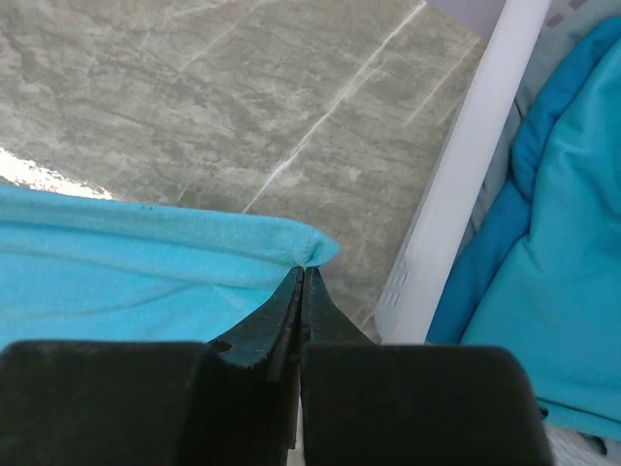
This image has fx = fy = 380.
Need depth of the spot at pixel (104, 98) from the camera. Tell me briefly.
Answer:
20 cm.
Which is nearest the camera out of the spot at pixel (557, 106) and the spot at pixel (227, 372)? Tell me briefly.
Answer:
It looks like the spot at pixel (227, 372) is nearer.
Let me know the depth of the spot at pixel (574, 238). Tell me briefly.
Answer:
It's 19 cm away.
What's the depth to the spot at pixel (128, 275)? Tell me briefly.
Answer:
Looks like 19 cm.
Quick one: depth of the spot at pixel (520, 351)? Tell me briefly.
Answer:
I'd say 21 cm.
What's the camera depth reading for the spot at pixel (19, 308)? Tell me briefly.
Answer:
Somewhere near 18 cm.
Q: distance between the spot at pixel (104, 98) and the spot at pixel (227, 372)? Tell me briefly.
Answer:
Somewhere around 21 cm.
